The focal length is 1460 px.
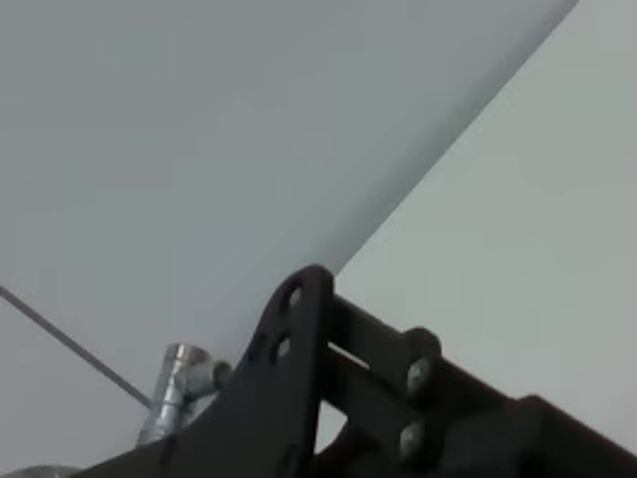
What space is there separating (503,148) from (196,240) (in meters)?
0.158

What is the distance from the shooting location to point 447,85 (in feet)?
2.433

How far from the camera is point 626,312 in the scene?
556 mm

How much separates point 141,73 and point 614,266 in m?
0.245

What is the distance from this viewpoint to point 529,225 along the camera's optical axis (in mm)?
636

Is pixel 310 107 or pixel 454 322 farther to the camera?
pixel 310 107

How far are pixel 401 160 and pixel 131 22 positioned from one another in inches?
6.26

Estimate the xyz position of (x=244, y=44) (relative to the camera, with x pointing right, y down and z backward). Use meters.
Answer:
(-0.036, -0.094, -0.700)

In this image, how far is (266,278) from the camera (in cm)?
74.4

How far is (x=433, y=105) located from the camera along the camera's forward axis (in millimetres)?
742

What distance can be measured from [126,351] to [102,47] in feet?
0.510

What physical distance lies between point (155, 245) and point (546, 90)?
205mm

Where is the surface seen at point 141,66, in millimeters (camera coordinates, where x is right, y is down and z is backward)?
(-84, -81, -686)

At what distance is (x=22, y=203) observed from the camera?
69.0 centimetres

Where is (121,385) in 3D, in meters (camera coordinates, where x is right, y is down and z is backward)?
(-0.098, 0.072, -0.740)

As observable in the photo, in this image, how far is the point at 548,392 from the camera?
560 millimetres

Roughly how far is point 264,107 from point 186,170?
0.159ft

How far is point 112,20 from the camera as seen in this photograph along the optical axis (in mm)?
675

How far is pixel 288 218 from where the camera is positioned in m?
0.737
